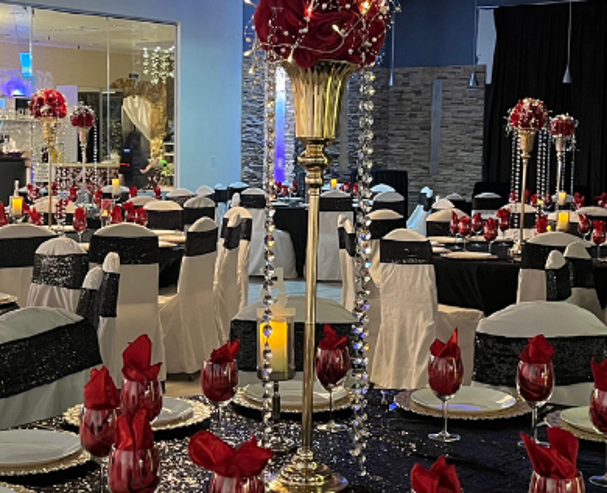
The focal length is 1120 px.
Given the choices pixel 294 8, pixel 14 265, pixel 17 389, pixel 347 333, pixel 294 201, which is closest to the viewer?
pixel 294 8

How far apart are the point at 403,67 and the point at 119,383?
454 inches

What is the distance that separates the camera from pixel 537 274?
6177 mm

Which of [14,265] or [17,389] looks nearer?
[17,389]

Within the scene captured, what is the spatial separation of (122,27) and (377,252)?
8436 mm

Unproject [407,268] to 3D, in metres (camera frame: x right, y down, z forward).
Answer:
(0.59, 0.12, 6.32)

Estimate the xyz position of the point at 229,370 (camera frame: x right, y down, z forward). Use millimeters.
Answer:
(-141, 239, 2152)

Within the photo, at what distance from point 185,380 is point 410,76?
9.87 metres

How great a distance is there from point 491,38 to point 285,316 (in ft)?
46.2

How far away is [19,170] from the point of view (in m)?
12.9

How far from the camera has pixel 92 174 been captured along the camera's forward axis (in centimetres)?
1412

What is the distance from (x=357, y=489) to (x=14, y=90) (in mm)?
11801

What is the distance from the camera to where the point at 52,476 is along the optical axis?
83.9 inches

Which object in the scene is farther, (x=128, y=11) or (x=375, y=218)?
(x=128, y=11)

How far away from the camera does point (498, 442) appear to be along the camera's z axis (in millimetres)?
2381

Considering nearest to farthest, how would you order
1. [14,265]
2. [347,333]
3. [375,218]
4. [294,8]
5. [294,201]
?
[294,8] < [347,333] < [14,265] < [375,218] < [294,201]

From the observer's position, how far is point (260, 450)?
4.96 feet

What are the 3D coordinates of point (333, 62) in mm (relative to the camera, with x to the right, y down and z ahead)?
(54, -317, 1962)

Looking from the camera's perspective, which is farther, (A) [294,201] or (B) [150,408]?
(A) [294,201]

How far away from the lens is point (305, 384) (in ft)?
6.75

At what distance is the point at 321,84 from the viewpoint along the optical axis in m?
1.98

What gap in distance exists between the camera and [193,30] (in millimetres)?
15042

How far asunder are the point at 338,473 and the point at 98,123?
1256 centimetres
